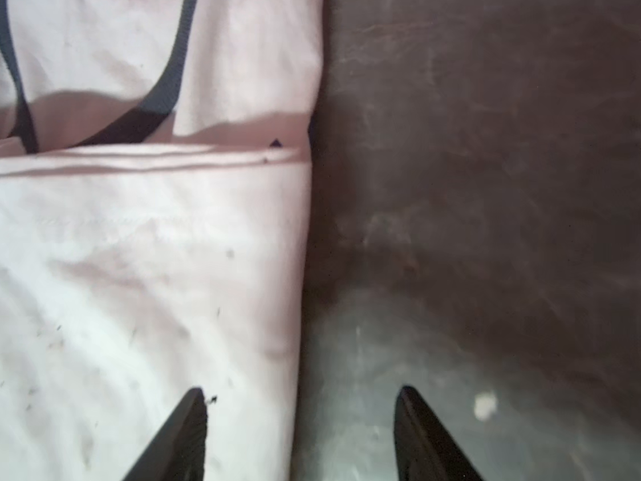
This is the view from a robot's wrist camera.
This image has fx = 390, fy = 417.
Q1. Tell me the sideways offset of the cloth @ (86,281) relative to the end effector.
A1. Left: 7.3 centimetres

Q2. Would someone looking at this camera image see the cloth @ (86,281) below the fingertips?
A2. No

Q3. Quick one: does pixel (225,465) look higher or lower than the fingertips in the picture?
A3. Lower

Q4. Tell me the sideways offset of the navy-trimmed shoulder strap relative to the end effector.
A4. Left: 6.1 centimetres

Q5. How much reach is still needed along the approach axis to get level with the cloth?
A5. 4.9 centimetres

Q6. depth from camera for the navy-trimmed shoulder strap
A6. 16.2 centimetres

